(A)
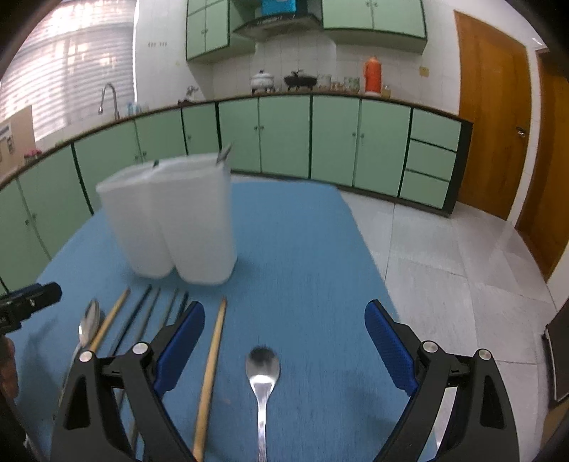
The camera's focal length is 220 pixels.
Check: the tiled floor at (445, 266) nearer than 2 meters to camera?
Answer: yes
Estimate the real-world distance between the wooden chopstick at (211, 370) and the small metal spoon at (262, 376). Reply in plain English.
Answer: I get 0.040 meters.
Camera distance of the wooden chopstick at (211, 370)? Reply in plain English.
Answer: Somewhere near 0.143 meters.
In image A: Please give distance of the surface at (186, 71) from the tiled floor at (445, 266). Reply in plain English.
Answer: Approximately 2.927 meters.
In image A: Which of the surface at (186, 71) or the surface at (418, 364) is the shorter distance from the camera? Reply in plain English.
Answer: Going with the surface at (418, 364).
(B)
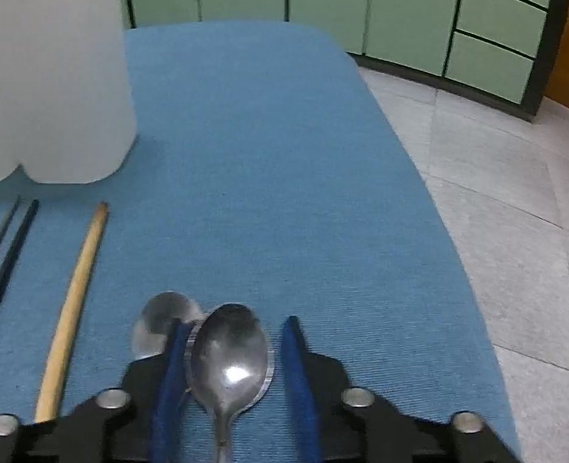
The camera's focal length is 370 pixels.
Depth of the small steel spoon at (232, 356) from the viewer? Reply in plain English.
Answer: Roughly 0.116 meters from the viewpoint.
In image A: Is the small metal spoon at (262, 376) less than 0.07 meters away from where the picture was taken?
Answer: no
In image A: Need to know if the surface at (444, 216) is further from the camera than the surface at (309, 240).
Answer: yes
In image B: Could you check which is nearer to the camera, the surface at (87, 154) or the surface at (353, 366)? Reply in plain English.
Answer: Looks like the surface at (353, 366).
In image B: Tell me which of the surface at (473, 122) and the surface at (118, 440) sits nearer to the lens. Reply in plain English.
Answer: The surface at (118, 440) is nearer.
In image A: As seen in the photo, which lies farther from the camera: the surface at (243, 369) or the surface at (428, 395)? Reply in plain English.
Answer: The surface at (243, 369), it's more distant.
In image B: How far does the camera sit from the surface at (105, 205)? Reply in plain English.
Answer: Its depth is about 0.164 meters.
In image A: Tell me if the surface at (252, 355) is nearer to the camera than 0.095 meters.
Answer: no
